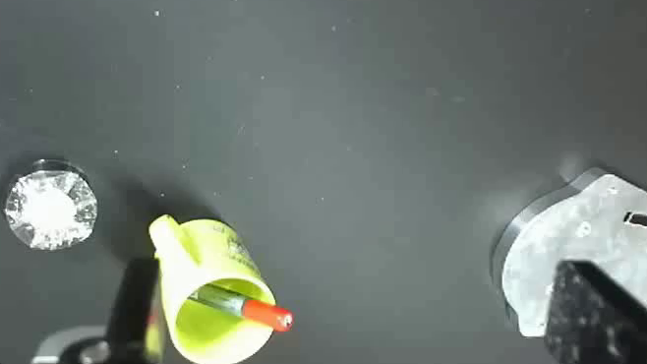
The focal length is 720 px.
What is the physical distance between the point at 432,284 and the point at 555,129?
0.191 meters

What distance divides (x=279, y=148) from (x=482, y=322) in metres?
0.330

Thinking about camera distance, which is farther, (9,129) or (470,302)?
(470,302)

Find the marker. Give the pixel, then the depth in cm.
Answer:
[247,305], 56.9 cm

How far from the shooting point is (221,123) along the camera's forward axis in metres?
0.596

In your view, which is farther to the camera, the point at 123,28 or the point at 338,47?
the point at 338,47

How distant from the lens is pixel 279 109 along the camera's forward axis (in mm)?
610

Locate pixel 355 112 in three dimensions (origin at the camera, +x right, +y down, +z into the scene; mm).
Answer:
(26, -60, 638)

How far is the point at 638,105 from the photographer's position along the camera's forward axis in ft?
2.464

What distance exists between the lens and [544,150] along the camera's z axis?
2.405ft

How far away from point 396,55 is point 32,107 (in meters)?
0.303

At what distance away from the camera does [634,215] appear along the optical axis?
0.799 metres

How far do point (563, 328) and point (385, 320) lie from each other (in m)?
0.603

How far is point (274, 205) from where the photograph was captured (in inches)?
25.48

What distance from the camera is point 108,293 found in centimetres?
62.3

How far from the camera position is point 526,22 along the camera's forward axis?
66.2 centimetres

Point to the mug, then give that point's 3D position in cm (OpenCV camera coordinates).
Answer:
(211,265), at (-8.8, 6.6, 55.7)

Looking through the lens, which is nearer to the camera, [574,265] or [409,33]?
[574,265]

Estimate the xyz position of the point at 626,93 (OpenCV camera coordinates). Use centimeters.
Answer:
(28.6, -8.3, 74.0)
